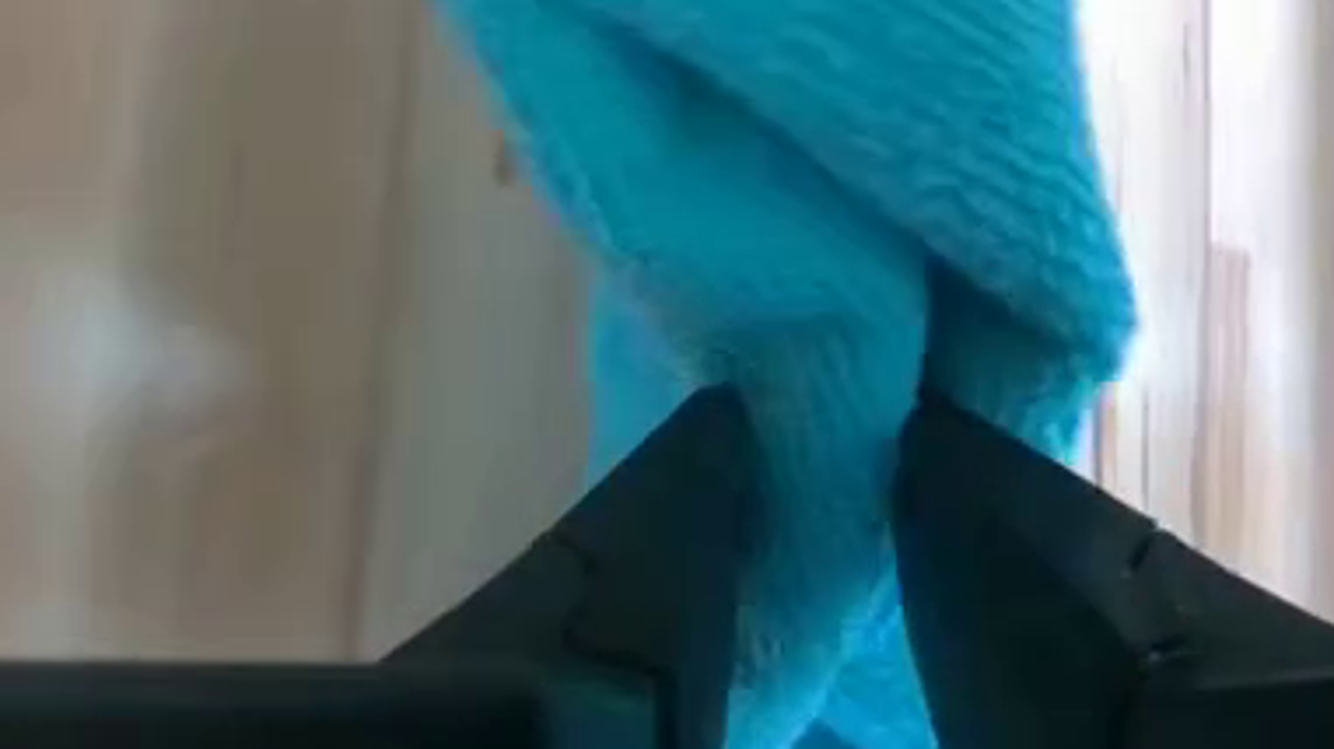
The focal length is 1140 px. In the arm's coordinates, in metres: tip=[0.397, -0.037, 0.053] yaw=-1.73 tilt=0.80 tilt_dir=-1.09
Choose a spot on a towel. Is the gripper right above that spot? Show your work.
Towel: at (814, 355)
Spot straight below the gripper: (471, 392)
Offset right in the picture ≈ -0.013 m (measured in the arm's xy plane; from this camera angle, the point appears right of the landing spot)
Offset up in the picture ≈ 0.007 m
Picture right, in the arm's axes = (cos(yaw), sin(yaw)) = (cos(-1.73), sin(-1.73)) = (-0.159, -0.987)
Picture up, in the arm's axes = (-sin(yaw), cos(yaw)) = (0.987, -0.159)
Move = offset right * picture right + offset up * picture up = -0.013 * (-0.159, -0.987) + 0.007 * (0.987, -0.159) = (0.009, 0.012) m
New position = tip + move = (0.397, -0.037) + (0.009, 0.012) = (0.406, -0.025) m
Distance to move = sqrt(0.009^2 + 0.012^2) = 0.015 m
Lined up (within 0.02 m)? 0.015 < 0.02, so yes
